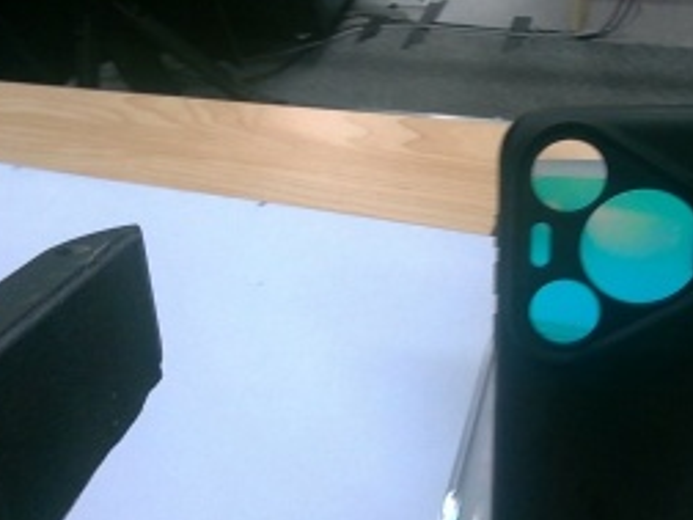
The real-world distance between the spot at pixel <292, 306> and the spot at pixel <490, 15> is approximately 1494 mm.
The real-world distance between the spot at pixel <548, 287> and the spot at pixel <367, 160> is approximately 245 mm.
The real-world distance between the spot at pixel <438, 105> and the spot at pixel <446, 361> is approximately 1245 mm.
From where the picture was taken, the spot at pixel <490, 15> is about 1566 mm away.
Comparing the spot at pixel <438, 105> with the spot at pixel <548, 287>, the object at greater depth is the spot at pixel <438, 105>.
The depth of the spot at pixel <292, 306> is 303 mm.
